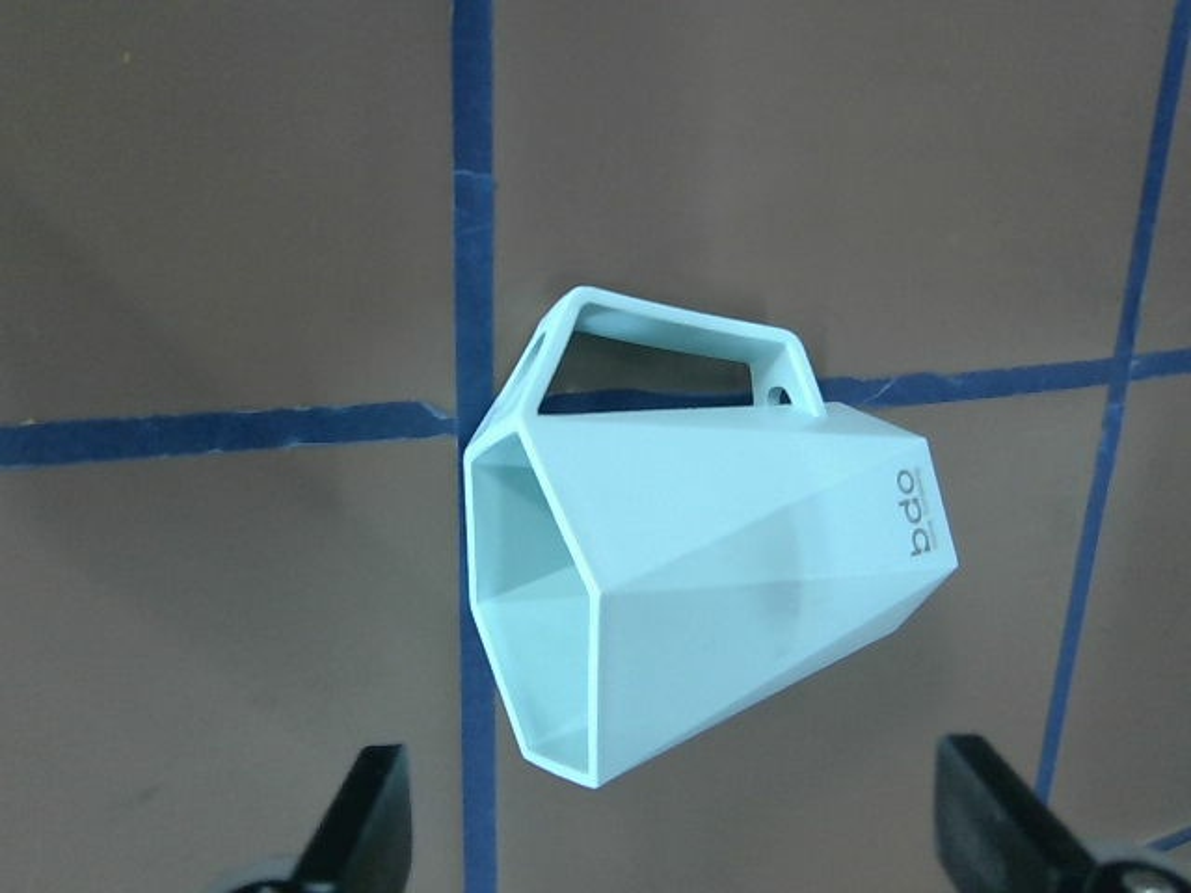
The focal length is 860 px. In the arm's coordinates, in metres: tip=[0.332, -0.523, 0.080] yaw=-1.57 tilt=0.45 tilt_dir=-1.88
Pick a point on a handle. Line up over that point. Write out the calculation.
Handle: at (771, 352)
Going straight down, the gripper lands at: (632, 720)
Error right in the picture ≈ 0.071 m
Error up in the picture ≈ 0.063 m
Picture right, in the arm's axes = (cos(yaw), sin(yaw)) = (cos(-1.57), sin(-1.57)) = (0.001, -1.000)
Picture up, in the arm's axes = (-sin(yaw), cos(yaw)) = (1.000, 0.001)
Move = error right * picture right + error up * picture up = 0.071 * (0.001, -1.000) + 0.063 * (1.000, 0.001) = (0.063, -0.071) m
New position = tip + move = (0.332, -0.523) + (0.063, -0.071) = (0.395, -0.594) m
Distance to move = sqrt(0.063^2 + (-0.071)^2) = 0.095 m
Lined up already (within 0.02 m)? 0.095 >= 0.02, so no
